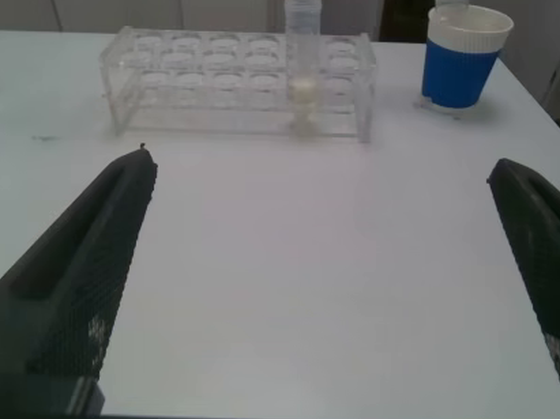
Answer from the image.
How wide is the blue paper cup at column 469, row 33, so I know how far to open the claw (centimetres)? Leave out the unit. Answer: 6.2
